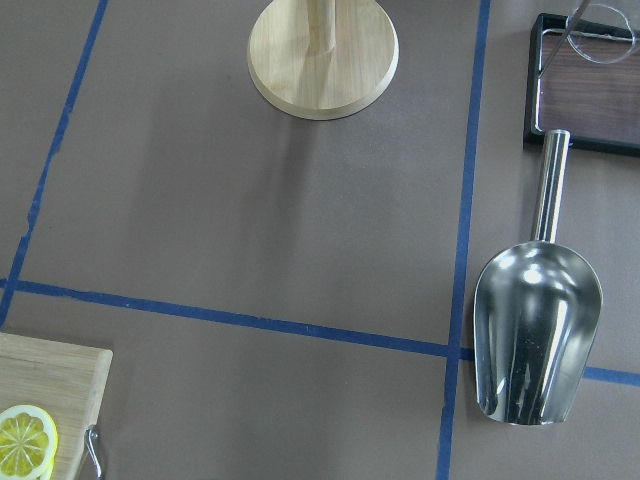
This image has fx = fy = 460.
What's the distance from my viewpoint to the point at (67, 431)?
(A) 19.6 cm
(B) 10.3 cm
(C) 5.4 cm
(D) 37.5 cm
D
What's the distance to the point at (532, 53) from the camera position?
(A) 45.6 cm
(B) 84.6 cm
A
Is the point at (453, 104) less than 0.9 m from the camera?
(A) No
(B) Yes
B
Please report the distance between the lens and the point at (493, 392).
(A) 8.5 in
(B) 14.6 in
B
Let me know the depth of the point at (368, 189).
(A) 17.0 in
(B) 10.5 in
A
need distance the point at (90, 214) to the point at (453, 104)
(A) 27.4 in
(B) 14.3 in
B
